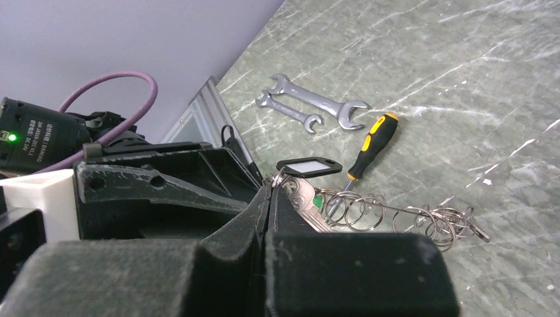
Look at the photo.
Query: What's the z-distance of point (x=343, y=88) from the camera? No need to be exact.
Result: About 46 cm
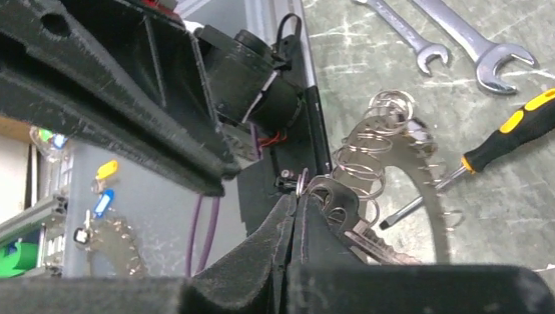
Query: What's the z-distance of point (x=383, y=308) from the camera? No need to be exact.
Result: About 3 cm
